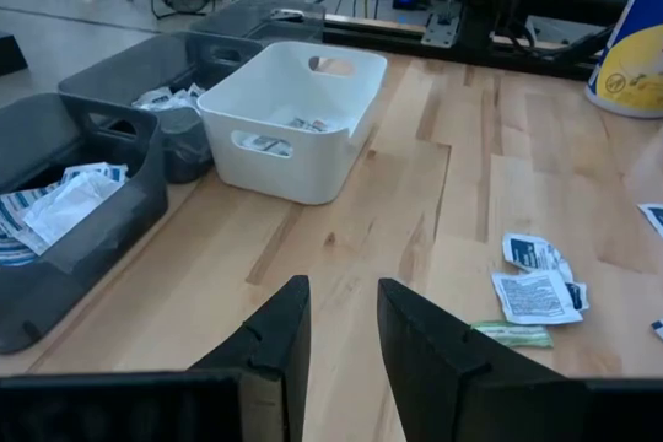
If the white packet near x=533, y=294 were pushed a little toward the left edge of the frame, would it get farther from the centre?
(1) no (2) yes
(1)
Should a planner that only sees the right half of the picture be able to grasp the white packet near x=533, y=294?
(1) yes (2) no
(1)
